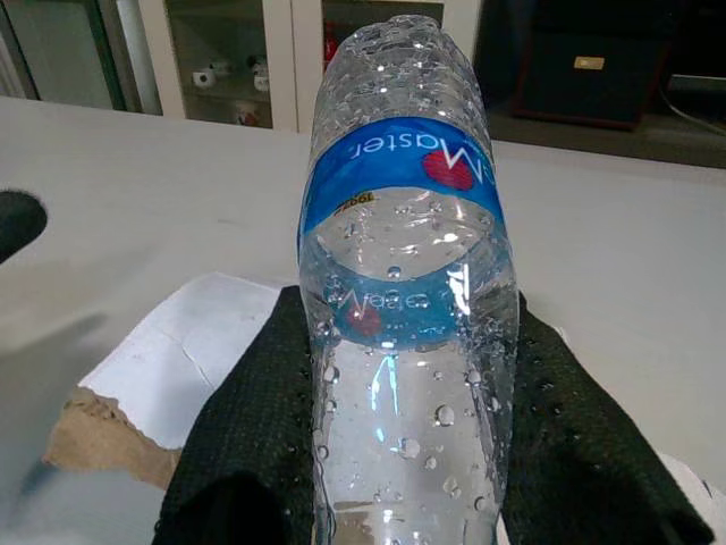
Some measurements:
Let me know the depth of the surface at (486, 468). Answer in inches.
2.6 inches.

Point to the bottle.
(405, 274)

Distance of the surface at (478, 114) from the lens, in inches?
4.5 inches.

